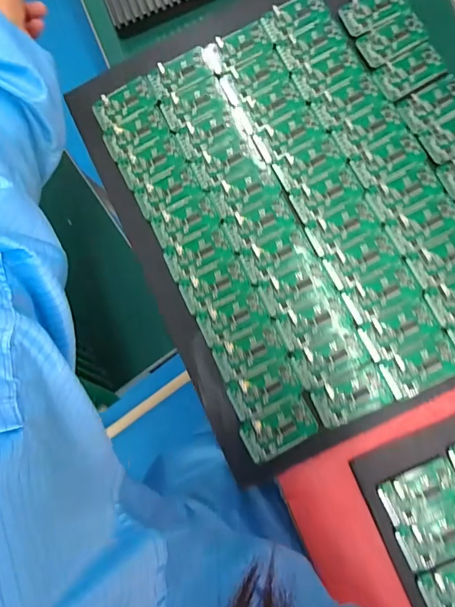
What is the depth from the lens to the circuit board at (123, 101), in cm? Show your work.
Opposite edges: (100, 125), (155, 96)
True size across the view ≈ 7.5 cm
Size in pixels = sqrt((155 - 100)^2 + (125 - 96)^2) = 62 px
Focal length ≈ 390 px
Depth = focal length * true size / size in pixels = 390 * 7.5 / 62 = 47.2 cm
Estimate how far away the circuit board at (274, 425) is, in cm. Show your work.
Opposite edges: (245, 446), (312, 409)
True size across the view ≈ 7.8 cm
Size in pixels = sqrt((312 - 245)^2 + (446 - 409)^2) = 77 px
Depth = focal length * true size / size in pixels = 390 * 7.8 / 77 = 39.5 cm
